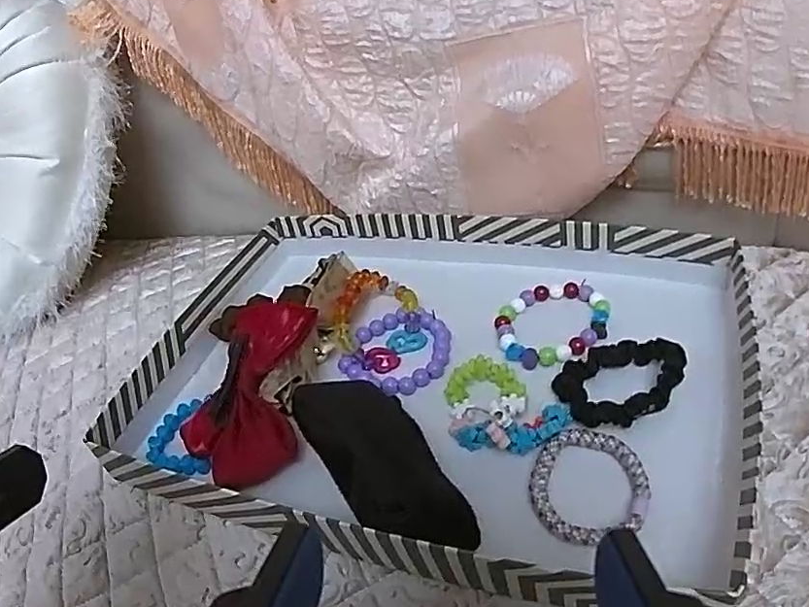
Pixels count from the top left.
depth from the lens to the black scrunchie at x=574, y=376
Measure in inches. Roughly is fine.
12
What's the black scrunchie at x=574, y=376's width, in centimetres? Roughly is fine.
7
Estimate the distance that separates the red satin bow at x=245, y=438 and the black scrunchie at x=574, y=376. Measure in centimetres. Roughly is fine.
17
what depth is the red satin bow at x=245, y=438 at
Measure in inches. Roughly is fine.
11
